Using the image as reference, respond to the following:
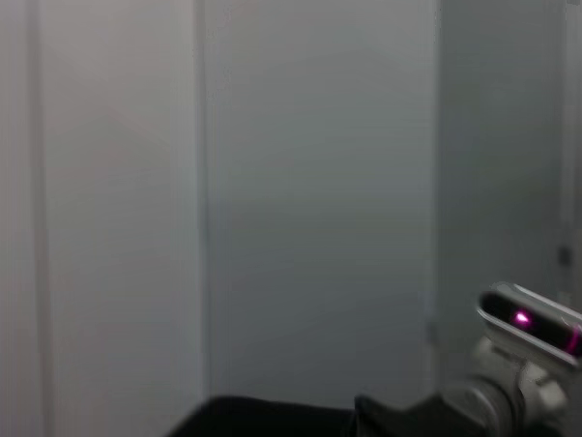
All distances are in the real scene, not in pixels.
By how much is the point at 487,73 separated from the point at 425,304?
39.2 centimetres

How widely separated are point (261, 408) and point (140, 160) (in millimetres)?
456

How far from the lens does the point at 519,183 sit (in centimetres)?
100.4

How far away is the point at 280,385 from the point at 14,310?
52.0 cm

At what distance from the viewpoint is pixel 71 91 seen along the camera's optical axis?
2.306 feet

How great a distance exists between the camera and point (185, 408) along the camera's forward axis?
954 mm

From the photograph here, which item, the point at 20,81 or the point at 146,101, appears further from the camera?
the point at 146,101

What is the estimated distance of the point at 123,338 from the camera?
0.794 meters

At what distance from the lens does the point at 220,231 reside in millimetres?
1006

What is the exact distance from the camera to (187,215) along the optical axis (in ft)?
3.158

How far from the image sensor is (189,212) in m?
0.970

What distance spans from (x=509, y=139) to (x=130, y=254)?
2.104ft

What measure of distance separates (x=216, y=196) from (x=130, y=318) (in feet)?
0.900

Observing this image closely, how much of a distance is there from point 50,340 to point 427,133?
24.41 inches

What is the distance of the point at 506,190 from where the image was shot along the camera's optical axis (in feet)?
3.283

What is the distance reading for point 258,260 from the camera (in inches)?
39.33

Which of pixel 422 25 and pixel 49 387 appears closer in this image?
pixel 49 387

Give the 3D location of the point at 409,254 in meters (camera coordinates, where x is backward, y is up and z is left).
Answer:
(-0.959, -0.059, -0.192)

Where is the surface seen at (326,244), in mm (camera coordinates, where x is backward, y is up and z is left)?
(-976, -43, -59)

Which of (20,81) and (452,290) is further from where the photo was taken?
(452,290)

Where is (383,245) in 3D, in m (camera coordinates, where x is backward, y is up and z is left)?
(-0.962, -0.043, -0.151)
